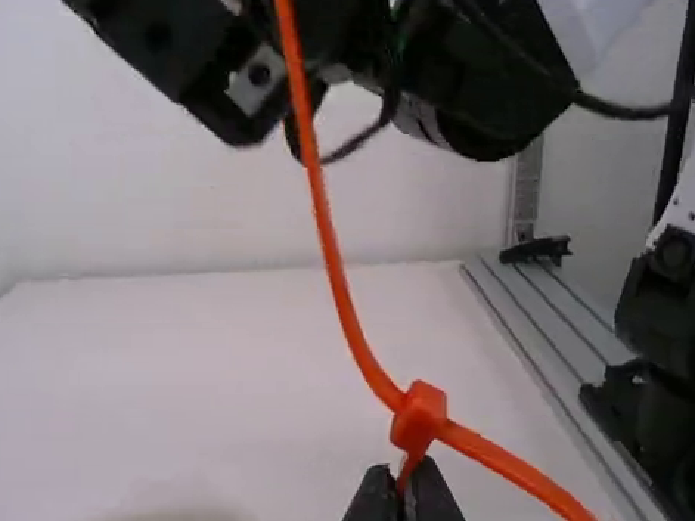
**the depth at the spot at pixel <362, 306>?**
about 78.6 cm

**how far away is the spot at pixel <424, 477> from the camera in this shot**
about 8.2 cm

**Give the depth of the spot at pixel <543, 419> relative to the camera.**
about 52.9 cm

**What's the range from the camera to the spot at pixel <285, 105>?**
about 16.3 cm

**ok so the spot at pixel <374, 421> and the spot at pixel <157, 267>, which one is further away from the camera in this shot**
the spot at pixel <157, 267>

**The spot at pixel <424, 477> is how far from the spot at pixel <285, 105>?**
about 11.4 cm

